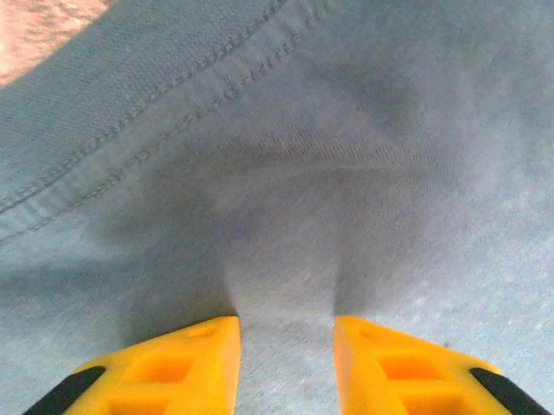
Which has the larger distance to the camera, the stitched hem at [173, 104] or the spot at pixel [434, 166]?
The spot at pixel [434, 166].
